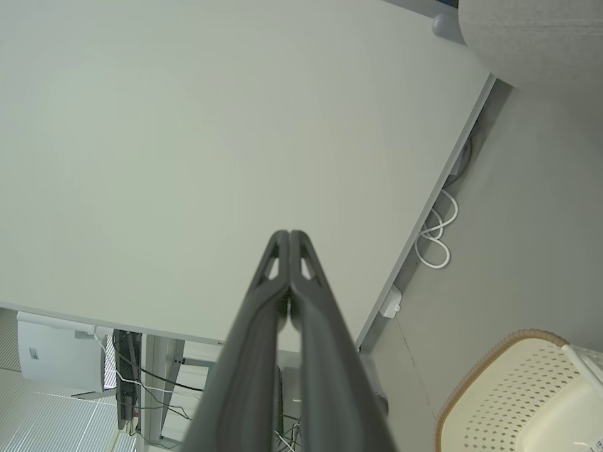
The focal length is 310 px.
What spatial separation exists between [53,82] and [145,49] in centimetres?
20.0

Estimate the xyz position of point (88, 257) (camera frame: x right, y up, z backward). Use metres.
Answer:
(-0.554, -0.083, -0.775)

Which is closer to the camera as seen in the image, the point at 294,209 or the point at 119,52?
the point at 119,52

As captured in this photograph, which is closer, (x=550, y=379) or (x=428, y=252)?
(x=550, y=379)

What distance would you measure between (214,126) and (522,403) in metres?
0.740

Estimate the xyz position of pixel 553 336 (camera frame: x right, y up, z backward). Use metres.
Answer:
(0.283, -0.124, -0.343)

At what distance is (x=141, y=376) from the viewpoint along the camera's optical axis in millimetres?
1219

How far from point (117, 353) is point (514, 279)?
1325 millimetres

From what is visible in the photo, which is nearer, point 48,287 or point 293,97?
point 293,97

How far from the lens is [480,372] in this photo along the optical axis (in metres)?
0.437

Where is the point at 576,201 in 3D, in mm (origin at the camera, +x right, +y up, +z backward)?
(452, 40, -501)

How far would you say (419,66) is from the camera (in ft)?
2.054

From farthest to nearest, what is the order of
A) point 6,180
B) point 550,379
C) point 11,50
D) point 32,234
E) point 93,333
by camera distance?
point 93,333 → point 32,234 → point 6,180 → point 11,50 → point 550,379

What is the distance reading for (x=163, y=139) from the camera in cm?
65.1

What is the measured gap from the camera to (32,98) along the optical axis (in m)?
0.582

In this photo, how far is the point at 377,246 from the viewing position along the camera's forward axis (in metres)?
0.831

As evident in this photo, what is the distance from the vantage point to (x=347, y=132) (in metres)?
0.677

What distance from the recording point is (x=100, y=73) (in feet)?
1.894

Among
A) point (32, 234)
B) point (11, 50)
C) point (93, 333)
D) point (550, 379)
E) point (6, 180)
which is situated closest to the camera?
point (550, 379)

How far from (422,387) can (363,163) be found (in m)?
0.574

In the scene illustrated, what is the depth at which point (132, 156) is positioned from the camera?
2.170ft

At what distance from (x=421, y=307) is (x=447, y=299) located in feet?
0.337

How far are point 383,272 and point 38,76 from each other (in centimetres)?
91.5
